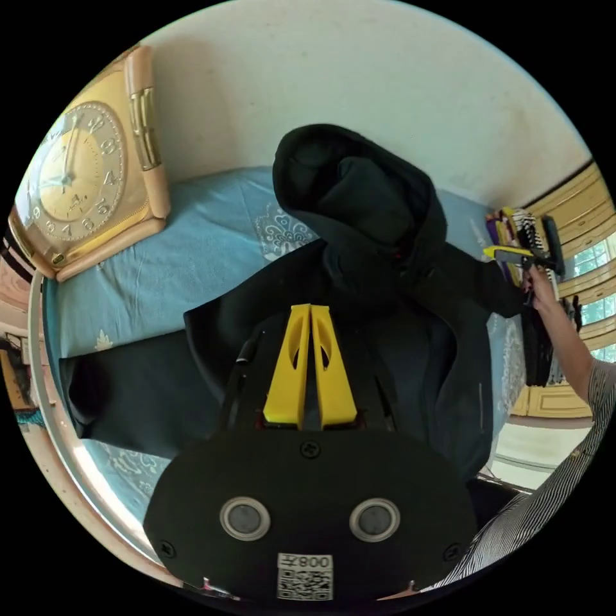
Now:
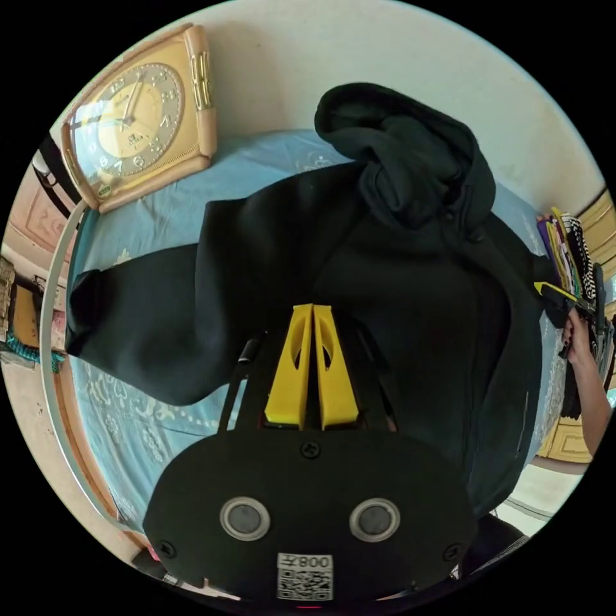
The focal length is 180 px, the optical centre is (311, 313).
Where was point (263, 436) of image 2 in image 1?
on the gripper
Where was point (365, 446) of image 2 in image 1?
on the gripper
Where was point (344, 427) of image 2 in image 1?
on the gripper
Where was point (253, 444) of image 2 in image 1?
on the gripper
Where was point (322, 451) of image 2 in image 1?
on the gripper
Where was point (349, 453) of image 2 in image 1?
on the gripper
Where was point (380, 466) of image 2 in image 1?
on the gripper
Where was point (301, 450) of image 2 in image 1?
on the gripper
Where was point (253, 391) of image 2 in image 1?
on the gripper
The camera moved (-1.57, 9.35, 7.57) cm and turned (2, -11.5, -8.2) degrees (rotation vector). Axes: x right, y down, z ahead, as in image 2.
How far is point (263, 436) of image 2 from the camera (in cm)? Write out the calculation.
In image 1: it moves with the camera, so can't triangulate
Depth ≈ 5.0 cm
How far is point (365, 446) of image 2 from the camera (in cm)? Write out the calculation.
In image 1: it moves with the camera, so can't triangulate
Depth ≈ 4.7 cm
